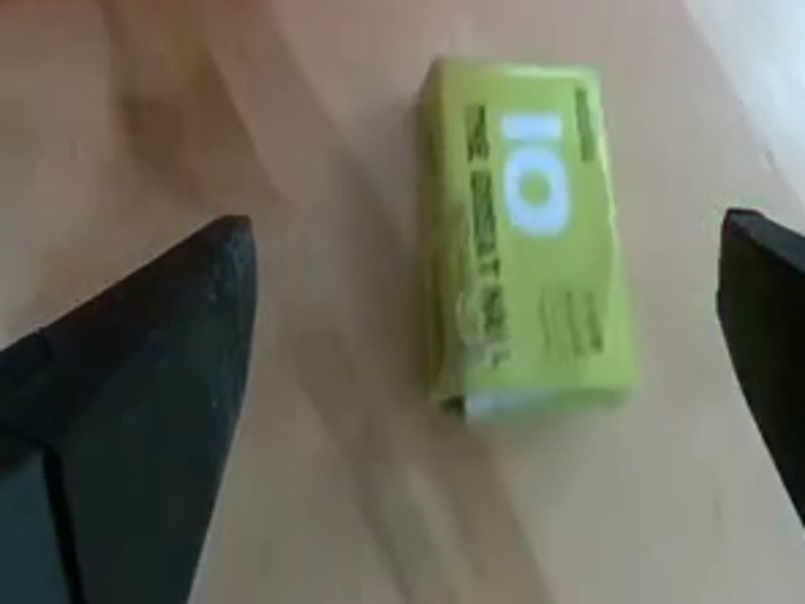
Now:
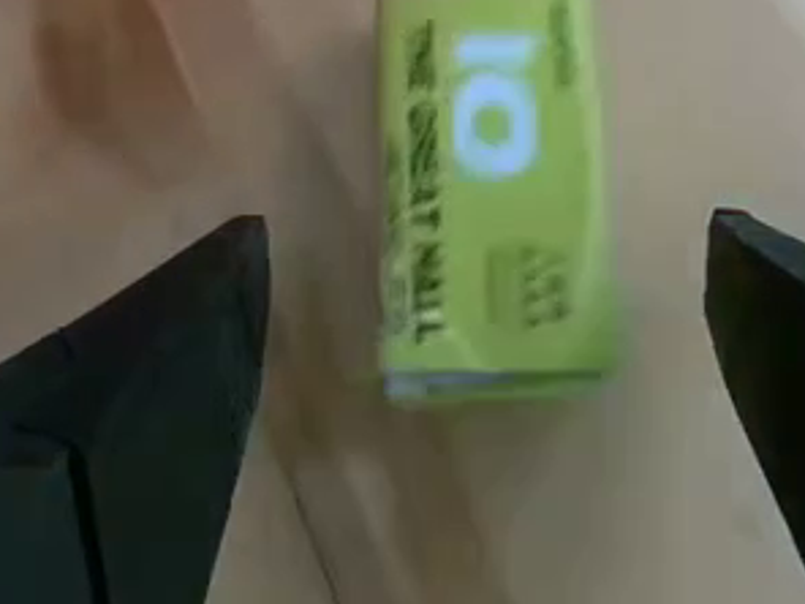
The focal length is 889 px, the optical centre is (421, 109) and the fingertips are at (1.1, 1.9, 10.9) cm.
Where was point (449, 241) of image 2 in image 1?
[508, 284]
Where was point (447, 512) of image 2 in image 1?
[497, 520]
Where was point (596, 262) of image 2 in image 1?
[622, 303]
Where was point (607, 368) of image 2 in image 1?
[630, 391]
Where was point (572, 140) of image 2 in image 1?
[597, 205]
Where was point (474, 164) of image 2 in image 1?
[522, 222]
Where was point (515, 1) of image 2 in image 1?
[544, 87]
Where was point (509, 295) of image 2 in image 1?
[558, 329]
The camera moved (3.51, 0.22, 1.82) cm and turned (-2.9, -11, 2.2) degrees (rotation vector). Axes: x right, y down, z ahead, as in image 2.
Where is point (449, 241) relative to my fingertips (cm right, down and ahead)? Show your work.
In image 1: (508, 284)
Lens distortion: small
Without the rotation = (508, 284) rotated by (2.9, 11, -2.2) degrees = (690, 237)
Parallax in x = 690 - 449 = 241 px
Pixels from centre = 690 - 421 = 269 px
Depth = (focal length * move right - pixels from centre * move ahead) / parallax = (889 * 3.51 - 269 * 1.82) / 241 = (3120.39 - 489.58) / 241 = 2630.81 / 241 = 10.9 cm
Right of the camera = (x - centre x) * depth / focal length = (449 - 421) * 10.9 / 889 = 0.3 cm
Down from the camera = (y - centre y) * depth / focal length = (241 - 109) * 10.9 / 889 = 1.6 cm
From the fingertips = (right, down, depth) - fingertips = (0.3, 1.6, 10.9) - (1.1, 1.9, 10.9) = (-0.8, -0.3, 0.0) cm
Would closing now pinch that exact spot? yes
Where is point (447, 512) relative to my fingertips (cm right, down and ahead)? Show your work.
In image 1: (497, 520)
Lens distortion: small
Without the rotation = (497, 520) rotated by (2.9, 11, -2.2) degrees = (686, 474)
Parallax in x = 686 - 447 = 239 px
Pixels from centre = 686 - 421 = 265 px
Depth = (focal length * move right - pixels from centre * move ahead) / parallax = (889 * 3.51 - 265 * 1.82) / 239 = (3120.39 - 482.3) / 239 = 2638.09 / 239 = 11.0 cm
Right of the camera = (x - centre x) * depth / focal length = (447 - 421) * 11.0 / 889 = 0.3 cm
Down from the camera = (y - centre y) * depth / focal length = (512 - 109) * 11.0 / 889 = 5.0 cm
From the fingertips = (right, down, depth) - fingertips = (0.3, 5.0, 11.0) - (1.1, 1.9, 10.9) = (-0.8, 3.1, 0.1) cm
Would closing now pinch that exact spot? no
